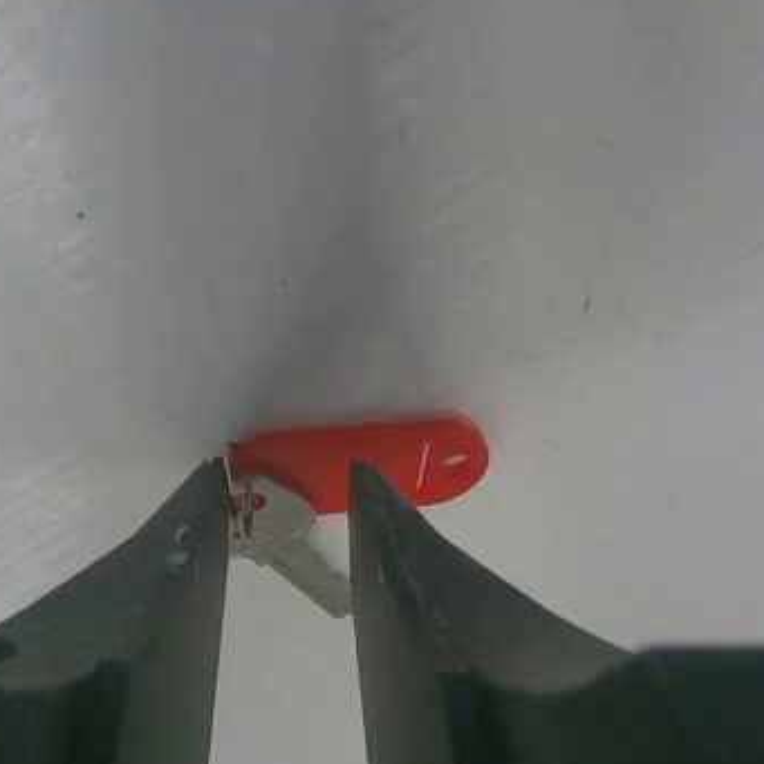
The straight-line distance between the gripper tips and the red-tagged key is 1.1 in.
